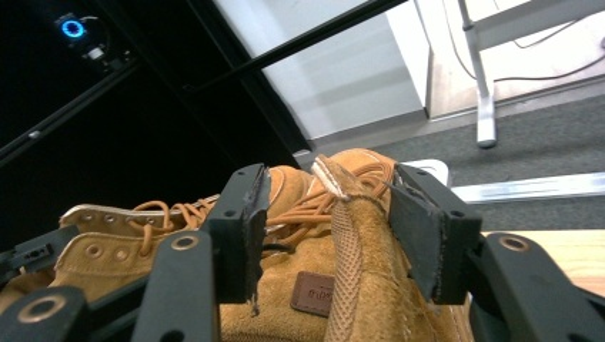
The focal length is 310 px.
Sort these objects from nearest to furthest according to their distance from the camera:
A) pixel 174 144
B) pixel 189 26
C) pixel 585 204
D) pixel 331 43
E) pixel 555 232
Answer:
1. pixel 555 232
2. pixel 585 204
3. pixel 189 26
4. pixel 174 144
5. pixel 331 43

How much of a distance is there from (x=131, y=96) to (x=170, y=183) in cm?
38.2

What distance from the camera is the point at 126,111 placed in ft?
3.991

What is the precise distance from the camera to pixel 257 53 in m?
1.639

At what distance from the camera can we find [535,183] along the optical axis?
3.596 feet

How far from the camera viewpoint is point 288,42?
39.82 inches

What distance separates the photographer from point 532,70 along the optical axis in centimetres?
151.4

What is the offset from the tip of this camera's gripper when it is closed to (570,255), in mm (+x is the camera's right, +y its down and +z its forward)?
(281, 86, 220)

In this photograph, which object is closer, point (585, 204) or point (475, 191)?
point (585, 204)

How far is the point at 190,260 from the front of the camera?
63mm

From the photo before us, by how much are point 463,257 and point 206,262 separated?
58 millimetres

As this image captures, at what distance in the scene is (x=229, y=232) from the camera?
73mm

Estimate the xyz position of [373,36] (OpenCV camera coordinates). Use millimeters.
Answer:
(334, -626, 1443)

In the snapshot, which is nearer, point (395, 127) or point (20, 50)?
point (20, 50)

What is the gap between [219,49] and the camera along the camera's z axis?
1.209 meters

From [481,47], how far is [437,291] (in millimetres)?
1658

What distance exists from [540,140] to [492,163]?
19.0 cm

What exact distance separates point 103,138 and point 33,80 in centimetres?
26.4

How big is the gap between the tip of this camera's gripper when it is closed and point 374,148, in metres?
1.661

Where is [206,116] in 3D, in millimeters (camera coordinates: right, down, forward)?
(-423, -241, 1376)

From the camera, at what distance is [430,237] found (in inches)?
3.06

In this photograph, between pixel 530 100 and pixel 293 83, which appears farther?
pixel 293 83

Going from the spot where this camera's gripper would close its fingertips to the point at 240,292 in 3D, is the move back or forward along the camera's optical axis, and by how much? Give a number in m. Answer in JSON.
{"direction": "back", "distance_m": 0.035}

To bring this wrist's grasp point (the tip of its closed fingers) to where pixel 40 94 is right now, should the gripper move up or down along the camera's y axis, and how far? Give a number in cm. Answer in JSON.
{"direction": "up", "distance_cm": 25.4}

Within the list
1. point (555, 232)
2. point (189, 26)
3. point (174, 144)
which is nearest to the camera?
point (555, 232)

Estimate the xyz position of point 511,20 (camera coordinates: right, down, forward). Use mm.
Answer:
(886, -632, 1298)

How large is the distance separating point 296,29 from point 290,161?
2.121ft
